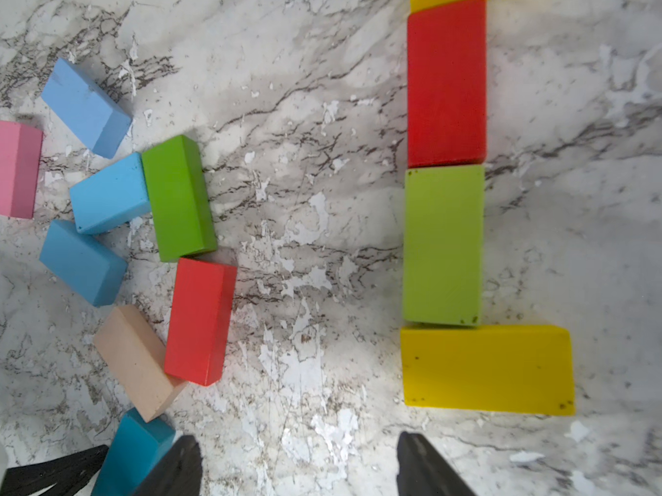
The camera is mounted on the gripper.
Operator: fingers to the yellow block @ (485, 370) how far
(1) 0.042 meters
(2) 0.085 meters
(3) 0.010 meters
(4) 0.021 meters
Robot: 2
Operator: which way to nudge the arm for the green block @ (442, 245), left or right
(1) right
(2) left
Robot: 1
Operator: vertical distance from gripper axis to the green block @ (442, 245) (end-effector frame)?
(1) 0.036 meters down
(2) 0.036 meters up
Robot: 2
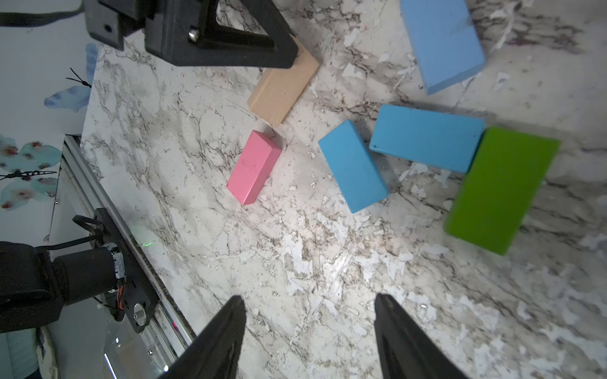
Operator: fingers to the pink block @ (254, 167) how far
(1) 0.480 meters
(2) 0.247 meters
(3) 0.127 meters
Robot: 3
